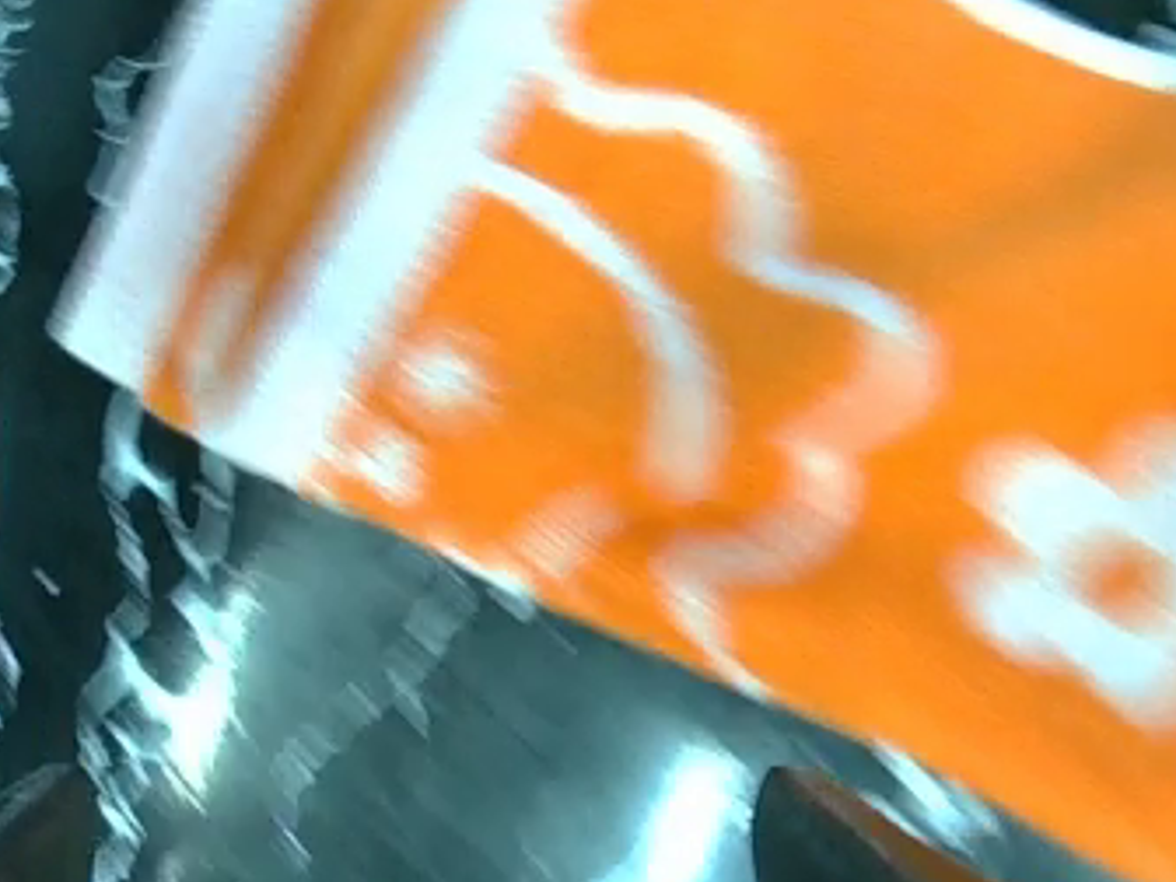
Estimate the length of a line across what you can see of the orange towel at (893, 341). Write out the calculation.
True size ≈ 12.3 cm
Edge pixels: (728, 682), (1051, 18)
Apparent size = sqrt((1051 - 728)^2 + (682 - 18)^2) = 738 px
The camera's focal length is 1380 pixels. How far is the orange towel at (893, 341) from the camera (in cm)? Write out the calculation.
Distance from the camera = focal length * true size / apparent size = 1380 * 12.3 / 738 = 23.0 cm
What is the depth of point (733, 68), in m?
0.23
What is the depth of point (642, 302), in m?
0.24
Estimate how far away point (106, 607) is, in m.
0.29
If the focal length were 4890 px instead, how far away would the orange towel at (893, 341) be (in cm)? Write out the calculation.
Distance from the camera = focal length * true size / apparent size = 4890 * 12.3 / 738 = 81.5 cm
